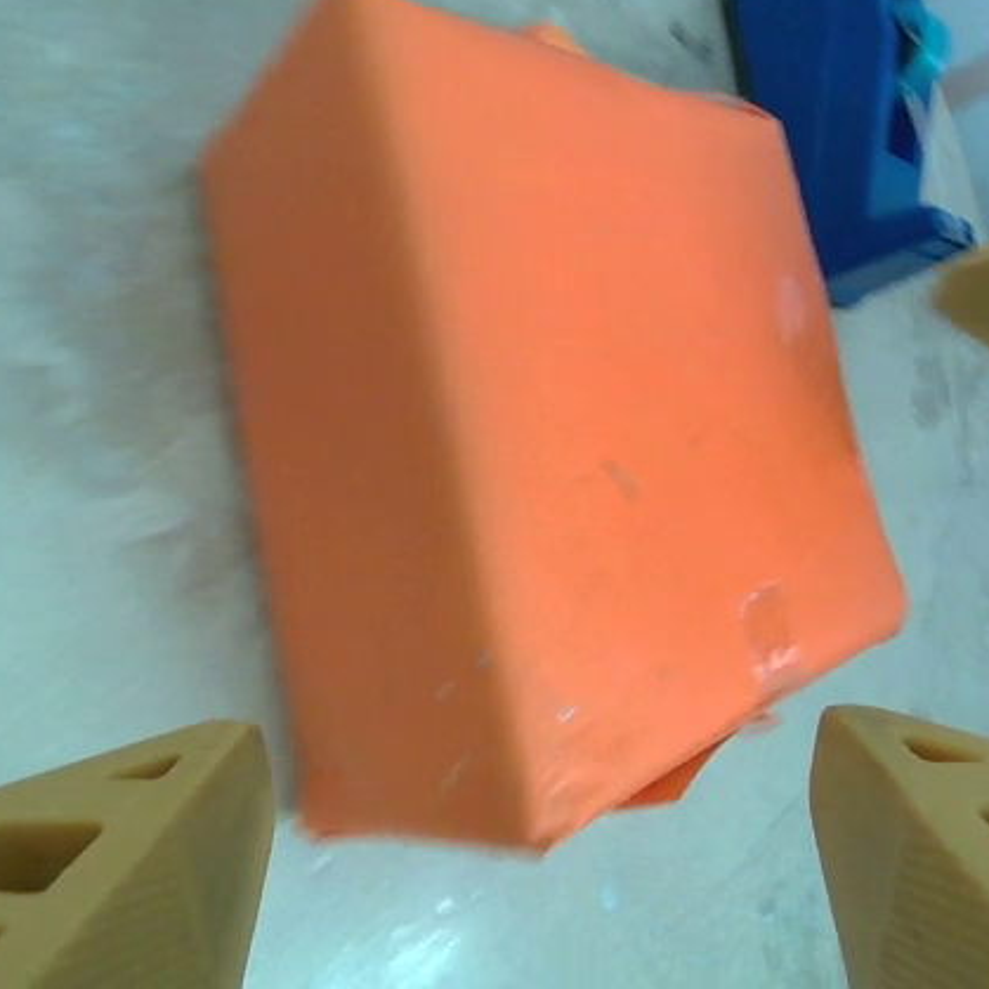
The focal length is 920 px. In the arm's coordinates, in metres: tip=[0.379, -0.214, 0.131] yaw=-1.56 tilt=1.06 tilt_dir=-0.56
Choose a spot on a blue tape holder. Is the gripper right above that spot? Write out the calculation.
Blue tape holder: at (843, 93)
Spot straight below the gripper: (110, 756)
Gap right in the picture ≈ 0.231 m
Gap up in the picture ≈ 0.258 m
Picture right, in the arm's axes = (cos(yaw), sin(yaw)) = (cos(-1.56), sin(-1.56)) = (0.011, -1.000)
Picture up, in the arm's axes = (-sin(yaw), cos(yaw)) = (1.000, 0.011)
Move = gap right · picture right + gap up · picture up = 0.231 · (0.011, -1.000) + 0.258 · (1.000, 0.011) = (0.261, -0.228) m
New position = tip + move = (0.379, -0.214) + (0.261, -0.228) = (0.640, -0.442) m
Length of the move = √(0.261² + (-0.228)²) = 0.347 m
Lined up (within 0.02 m)? 0.347 ≥ 0.02, so no
